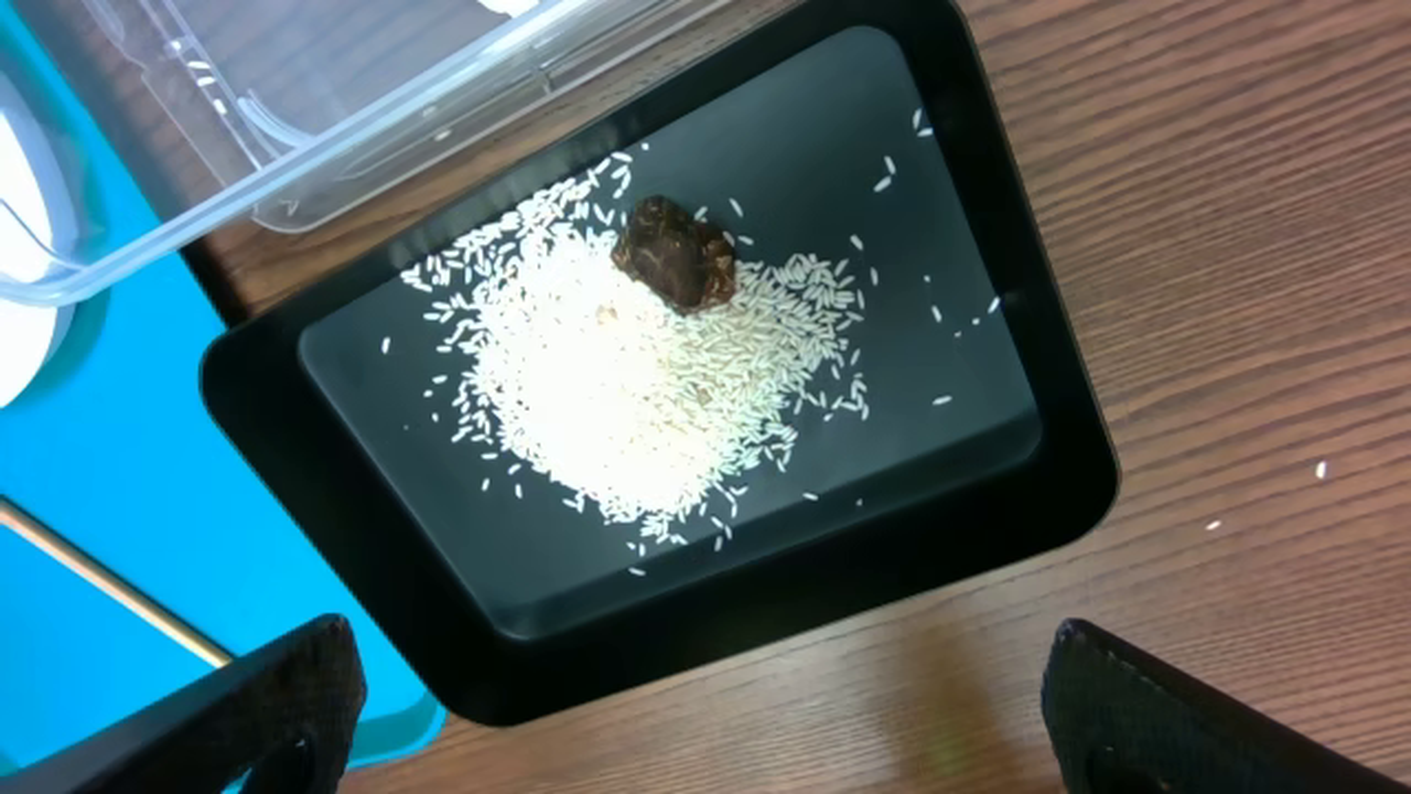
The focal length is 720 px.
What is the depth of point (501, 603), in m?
0.32
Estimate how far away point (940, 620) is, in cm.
30.3
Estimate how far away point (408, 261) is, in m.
0.26
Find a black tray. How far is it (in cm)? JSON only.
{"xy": [525, 629], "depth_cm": 32.5}
